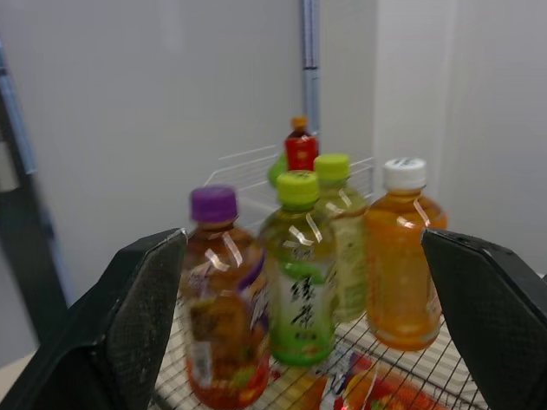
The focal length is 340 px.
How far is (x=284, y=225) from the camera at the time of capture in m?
0.246

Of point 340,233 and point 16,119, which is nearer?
point 340,233

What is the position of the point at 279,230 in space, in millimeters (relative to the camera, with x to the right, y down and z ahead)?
(4, 18, 247)

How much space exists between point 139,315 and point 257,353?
18.2cm

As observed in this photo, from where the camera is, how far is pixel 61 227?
0.660m

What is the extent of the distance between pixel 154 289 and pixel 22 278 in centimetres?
69.4

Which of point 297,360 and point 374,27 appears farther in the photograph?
point 374,27

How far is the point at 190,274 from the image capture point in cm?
20.6

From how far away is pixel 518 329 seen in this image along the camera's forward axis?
0.064m

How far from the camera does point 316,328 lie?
0.264m

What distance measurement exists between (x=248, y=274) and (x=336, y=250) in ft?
0.335

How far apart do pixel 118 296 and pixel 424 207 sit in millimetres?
242

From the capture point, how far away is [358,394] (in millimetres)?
305

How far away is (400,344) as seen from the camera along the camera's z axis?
0.285 meters

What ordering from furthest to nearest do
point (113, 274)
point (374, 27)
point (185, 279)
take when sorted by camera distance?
point (374, 27) > point (185, 279) > point (113, 274)

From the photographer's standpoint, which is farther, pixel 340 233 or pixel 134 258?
pixel 340 233

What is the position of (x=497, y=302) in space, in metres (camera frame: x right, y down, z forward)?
(0.046, 0.020, 0.069)

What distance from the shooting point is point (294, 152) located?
1.993ft

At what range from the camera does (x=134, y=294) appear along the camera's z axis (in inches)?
2.64

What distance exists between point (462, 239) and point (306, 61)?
3.703 feet

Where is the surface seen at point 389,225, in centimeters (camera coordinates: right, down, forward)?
(8.8, 1.6, 26.0)

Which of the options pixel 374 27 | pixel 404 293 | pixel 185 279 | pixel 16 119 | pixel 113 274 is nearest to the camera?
pixel 113 274

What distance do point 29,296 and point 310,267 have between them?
0.622 m
